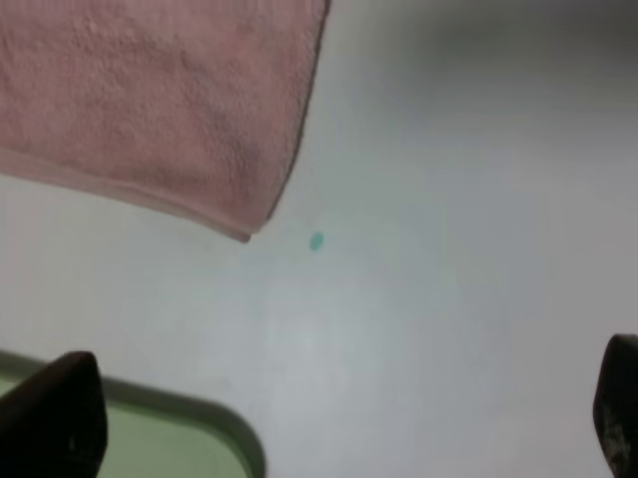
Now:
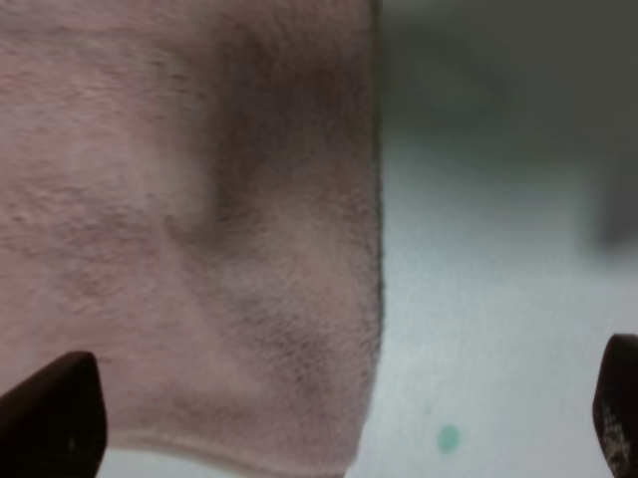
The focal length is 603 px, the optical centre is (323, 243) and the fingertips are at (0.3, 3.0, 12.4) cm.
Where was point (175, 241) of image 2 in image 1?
[184, 67]
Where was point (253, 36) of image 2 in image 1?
out of view
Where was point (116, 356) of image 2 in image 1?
[126, 131]
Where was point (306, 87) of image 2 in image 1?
out of view
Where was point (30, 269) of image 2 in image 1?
[87, 60]
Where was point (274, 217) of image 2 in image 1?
[249, 66]
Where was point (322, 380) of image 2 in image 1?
[251, 173]
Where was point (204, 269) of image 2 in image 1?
[198, 88]
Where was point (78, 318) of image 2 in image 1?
[110, 97]
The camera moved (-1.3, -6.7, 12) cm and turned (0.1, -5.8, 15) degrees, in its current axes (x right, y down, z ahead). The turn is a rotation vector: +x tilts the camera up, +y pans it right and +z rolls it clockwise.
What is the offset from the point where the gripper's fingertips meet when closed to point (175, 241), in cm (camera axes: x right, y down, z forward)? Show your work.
Same point in image 1: (184, 67)
Lens distortion: small
With the camera's turn undone = (184, 67) rotated by (-0.1, 5.8, -15) degrees = (207, 105)
Disparity in y = 105 - 241 = -136 px
Pixels from centre = 105 - 243 = -138 px
Depth = (focal length * move down - pixels from centre * move ahead) / disparity = (603 * (-6.7) - (-138) * 12) / (-136) = (-4040.1 - (-1656)) / (-136) = -2384.1 / (-136) = 17.5 cm
Right of the camera = (x - centre x) * depth / focal length = (175 - 323) * 17.5 / 603 = -4.3 cm
Down from the camera = (y - centre y) * depth / focal length = (241 - 243) * 17.5 / 603 = -0.1 cm
From the fingertips = (right, down, depth) - fingertips = (-4.3, -0.1, 17.5) - (0.3, 3.0, 12.4) = (-4.6, -3.1, 5.1) cm
If I closed now, would that point be between the fingertips? no
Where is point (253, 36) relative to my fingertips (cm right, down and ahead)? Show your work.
Same point in image 1: out of view, so can't triangulate
Depth by eye ≈ 15.6 cm
Right of the camera = (x - centre x) * depth / focal length = (253 - 323) * 15.6 / 603 = -1.8 cm
Down from the camera = (y - centre y) * depth / focal length = (36 - 243) * 15.6 / 603 = -5.4 cm
From the fingertips = (right, down, depth) - fingertips = (-1.8, -5.4, 15.6) - (0.3, 3.0, 12.4) = (-2.1, -8.4, 3.2) cm
If I closed now, would that point be between the fingertips? no
